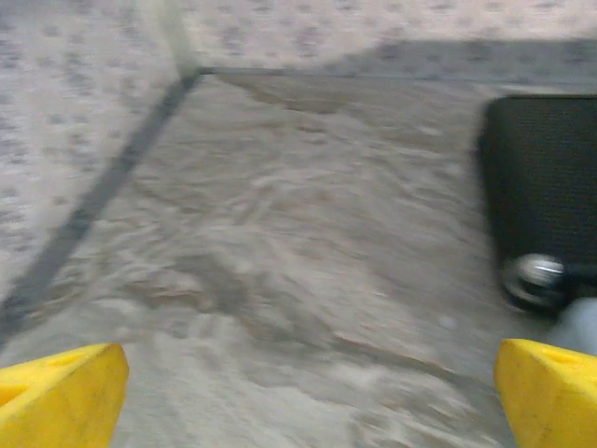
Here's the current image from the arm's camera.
Input: How far off is the spot at pixel <90, 52> from whoever took this picture? Tell me briefly.
Output: I'd say 41.9 cm.
Input: Could you estimate how far the spot at pixel <348, 243> is from the camera? Tell me briefly.
Output: About 32.8 cm from the camera.
Input: Which is farther from the spot the photo was taken from, the spot at pixel <213, 243> or the spot at pixel <423, 142>? Tell me briefly.
Output: The spot at pixel <423, 142> lies farther out.
Input: How far does the spot at pixel <90, 303> lie from the point of view of this shot? Tell me briefly.
Output: Depth: 31.3 cm.
Input: Say which is more distant from the camera: the spot at pixel <391, 99> or the spot at pixel <136, 393>. Tell me briefly.
Output: My answer is the spot at pixel <391, 99>.
